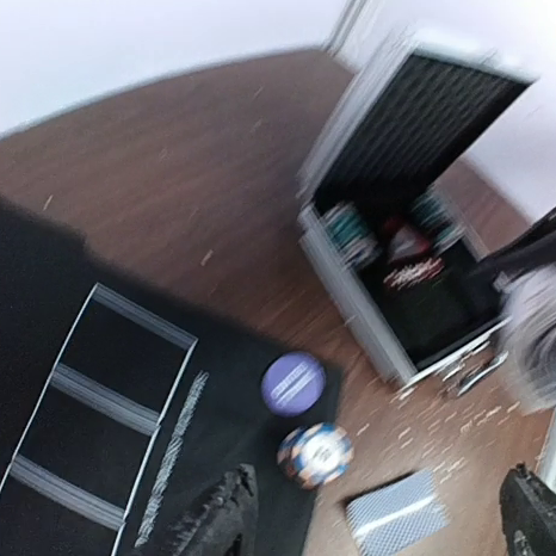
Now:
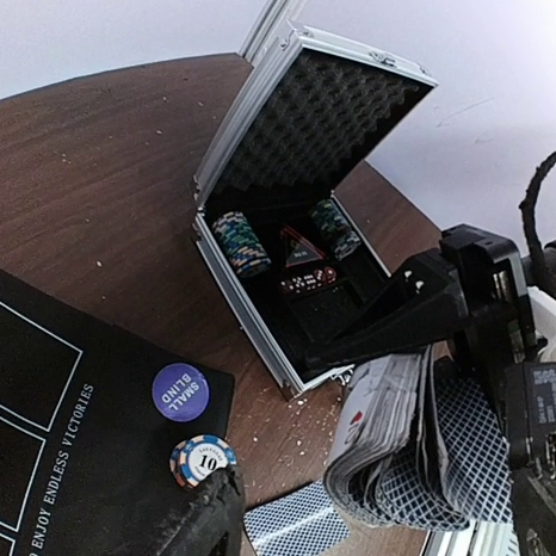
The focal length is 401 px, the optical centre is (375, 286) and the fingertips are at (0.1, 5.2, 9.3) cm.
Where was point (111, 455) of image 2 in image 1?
[222, 445]
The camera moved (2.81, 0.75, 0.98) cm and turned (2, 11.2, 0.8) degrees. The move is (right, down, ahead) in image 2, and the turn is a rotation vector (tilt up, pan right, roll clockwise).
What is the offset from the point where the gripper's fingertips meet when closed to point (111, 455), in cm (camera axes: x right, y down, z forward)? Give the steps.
Match in image 1: (222, 445)
Lens distortion: too large to triangulate
Depth by eye: about 22.9 cm
Right of the camera: about -19.0 cm
Down from the camera: about 12.2 cm
From the fingertips = (right, down, depth) - fingertips = (-19.0, 12.2, 22.9) - (0.1, 5.2, 9.3) = (-19.1, 7.0, 13.6) cm
Between the fingers? no
